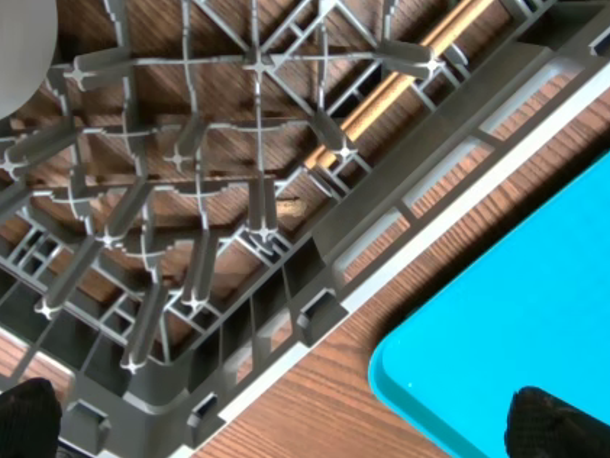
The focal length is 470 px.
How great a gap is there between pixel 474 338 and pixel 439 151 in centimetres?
19.0

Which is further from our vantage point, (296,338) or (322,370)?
(322,370)

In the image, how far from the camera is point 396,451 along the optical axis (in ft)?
1.39

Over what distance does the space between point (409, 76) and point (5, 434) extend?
240 mm

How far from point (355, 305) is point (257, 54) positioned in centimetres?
14.7

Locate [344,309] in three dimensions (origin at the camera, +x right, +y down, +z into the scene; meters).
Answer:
(0.019, 0.040, 0.233)

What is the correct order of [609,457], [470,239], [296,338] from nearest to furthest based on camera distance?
[609,457]
[296,338]
[470,239]

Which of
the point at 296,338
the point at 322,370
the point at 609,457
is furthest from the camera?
the point at 322,370

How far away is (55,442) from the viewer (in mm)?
92

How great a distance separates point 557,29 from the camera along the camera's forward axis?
0.836 feet

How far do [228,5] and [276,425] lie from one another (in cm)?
32.3

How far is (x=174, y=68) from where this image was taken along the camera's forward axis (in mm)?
274

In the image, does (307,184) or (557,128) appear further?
(307,184)

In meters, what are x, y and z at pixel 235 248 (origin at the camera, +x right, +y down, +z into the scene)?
(-0.048, 0.014, 0.323)

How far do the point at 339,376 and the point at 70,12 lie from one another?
315mm

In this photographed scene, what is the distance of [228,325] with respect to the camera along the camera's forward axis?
0.32 metres

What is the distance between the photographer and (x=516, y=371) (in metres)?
0.40

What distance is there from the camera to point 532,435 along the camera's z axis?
88 millimetres

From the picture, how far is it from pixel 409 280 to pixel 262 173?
0.14 metres

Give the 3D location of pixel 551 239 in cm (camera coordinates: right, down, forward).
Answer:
(18.1, 0.8, 35.2)

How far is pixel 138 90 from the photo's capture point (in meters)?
0.28

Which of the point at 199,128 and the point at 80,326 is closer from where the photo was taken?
the point at 199,128

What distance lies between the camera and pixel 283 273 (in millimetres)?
303
